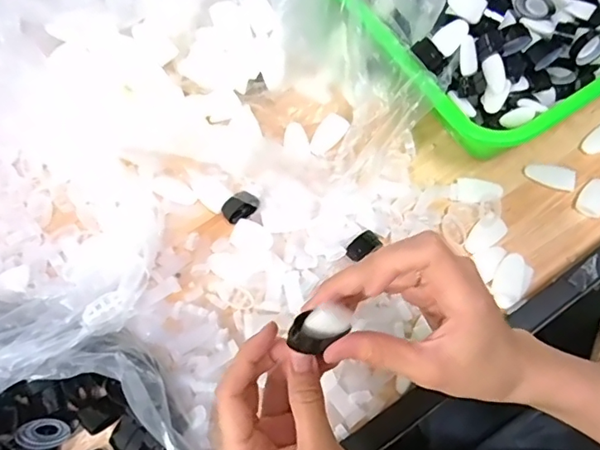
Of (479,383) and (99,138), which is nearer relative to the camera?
(479,383)

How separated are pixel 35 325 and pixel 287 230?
0.212m

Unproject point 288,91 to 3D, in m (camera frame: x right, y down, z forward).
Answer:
(-0.012, -0.139, 0.540)

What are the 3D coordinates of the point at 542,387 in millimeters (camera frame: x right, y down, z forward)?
(145, 97, 300)

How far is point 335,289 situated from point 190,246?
9.35 inches

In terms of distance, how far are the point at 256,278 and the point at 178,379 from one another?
0.341 ft

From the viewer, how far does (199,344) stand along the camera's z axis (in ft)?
1.416

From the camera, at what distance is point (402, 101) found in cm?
45.1

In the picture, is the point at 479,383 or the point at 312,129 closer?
the point at 479,383

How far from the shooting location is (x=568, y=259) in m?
0.446

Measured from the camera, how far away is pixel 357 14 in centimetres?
50.2

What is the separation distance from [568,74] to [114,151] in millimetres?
443

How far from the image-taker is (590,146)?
0.498m

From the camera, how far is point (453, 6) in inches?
18.46

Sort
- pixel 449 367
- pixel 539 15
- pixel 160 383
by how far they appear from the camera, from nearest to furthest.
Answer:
pixel 449 367, pixel 160 383, pixel 539 15

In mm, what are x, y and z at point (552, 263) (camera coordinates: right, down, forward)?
(223, 34, 443)

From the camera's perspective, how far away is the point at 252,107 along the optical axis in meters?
0.537

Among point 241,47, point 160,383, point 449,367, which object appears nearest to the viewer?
point 449,367

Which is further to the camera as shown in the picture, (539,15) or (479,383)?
(539,15)

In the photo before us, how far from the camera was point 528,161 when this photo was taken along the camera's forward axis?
0.501 metres

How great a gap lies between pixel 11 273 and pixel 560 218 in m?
0.489

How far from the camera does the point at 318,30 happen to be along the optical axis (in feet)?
1.712

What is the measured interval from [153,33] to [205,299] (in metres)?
0.271
